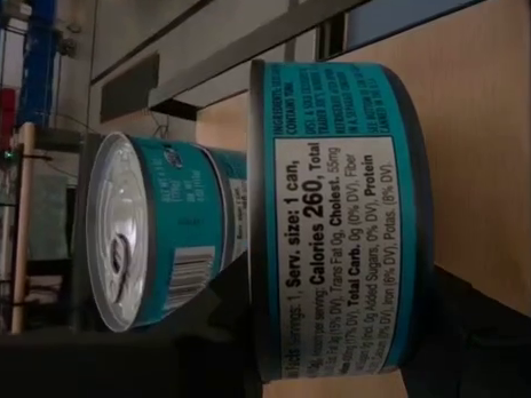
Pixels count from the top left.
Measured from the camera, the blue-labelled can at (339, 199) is 6.8 cm away.
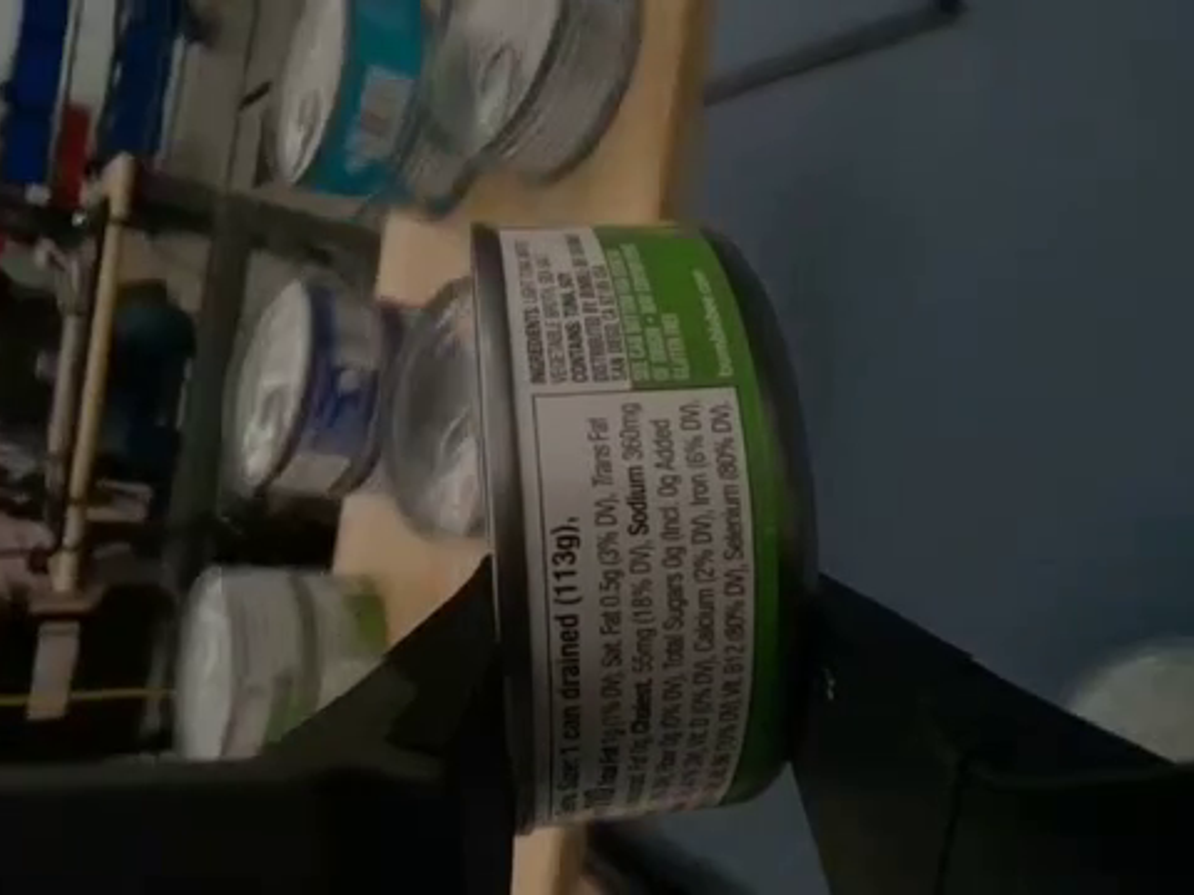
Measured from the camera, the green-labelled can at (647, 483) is 8.4 cm away.
